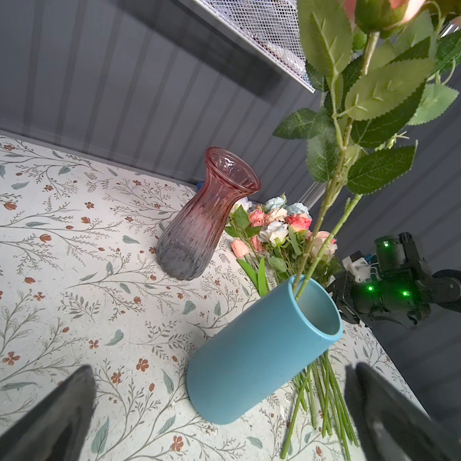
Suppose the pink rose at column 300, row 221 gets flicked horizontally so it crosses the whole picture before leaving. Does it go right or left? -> left
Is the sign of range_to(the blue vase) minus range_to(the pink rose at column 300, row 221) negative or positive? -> negative
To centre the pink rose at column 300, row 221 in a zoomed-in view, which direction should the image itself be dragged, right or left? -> left
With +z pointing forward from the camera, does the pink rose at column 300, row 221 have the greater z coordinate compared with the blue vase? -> yes
